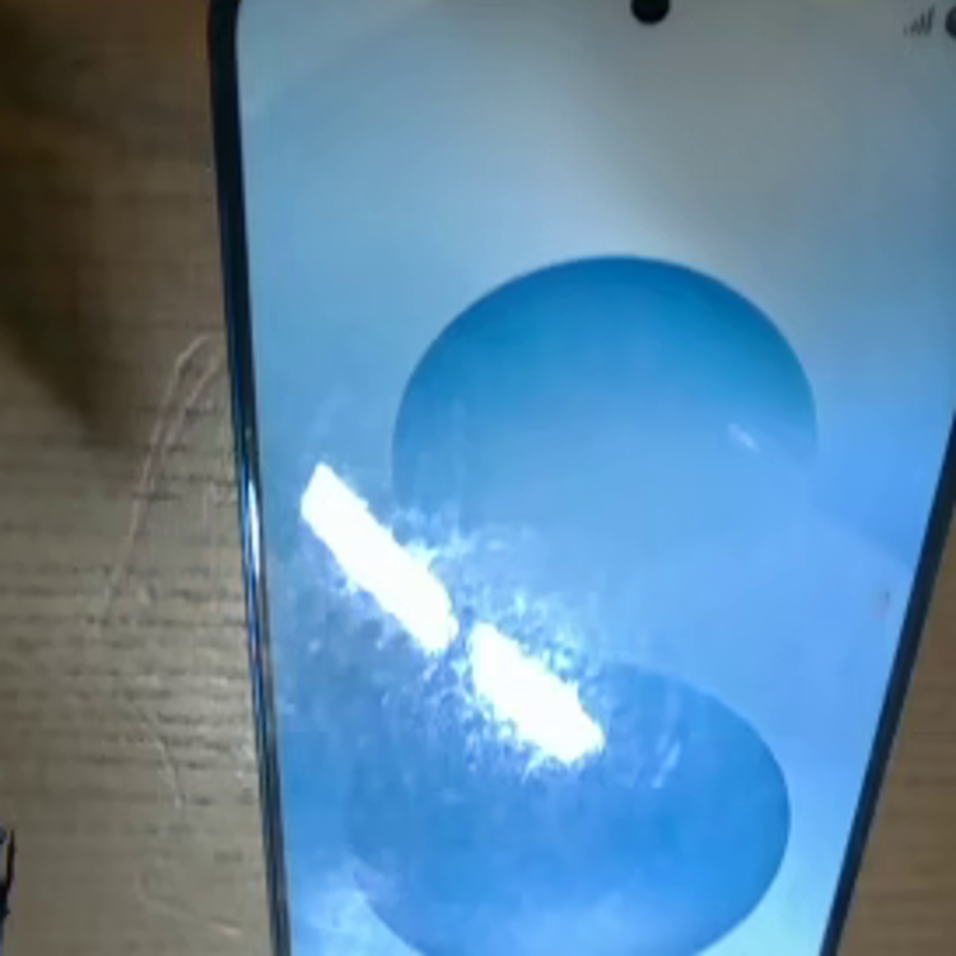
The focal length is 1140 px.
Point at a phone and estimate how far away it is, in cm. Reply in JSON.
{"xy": [628, 173], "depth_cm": 10.4}
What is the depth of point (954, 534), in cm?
13.2
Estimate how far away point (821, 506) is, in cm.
12.1
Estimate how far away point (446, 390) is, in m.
0.11
